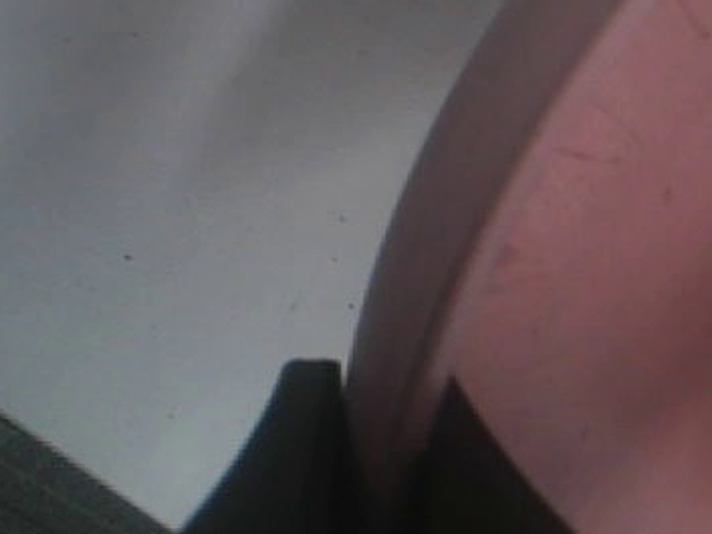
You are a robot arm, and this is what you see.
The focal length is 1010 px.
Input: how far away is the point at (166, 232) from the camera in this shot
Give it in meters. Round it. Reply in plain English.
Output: The range from the camera to the point at (166, 232) is 0.21 meters.
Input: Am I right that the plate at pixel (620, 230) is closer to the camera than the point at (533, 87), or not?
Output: No
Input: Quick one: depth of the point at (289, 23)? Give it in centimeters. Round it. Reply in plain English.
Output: The camera is separated from the point at (289, 23) by 20 centimeters.
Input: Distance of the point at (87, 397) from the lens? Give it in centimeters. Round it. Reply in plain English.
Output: The estimated depth of the point at (87, 397) from the camera is 22 centimeters.
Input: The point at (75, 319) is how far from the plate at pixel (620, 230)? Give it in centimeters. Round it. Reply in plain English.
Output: As the crow flies, the plate at pixel (620, 230) to the point at (75, 319) is 12 centimeters.
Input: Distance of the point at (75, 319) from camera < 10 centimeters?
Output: No
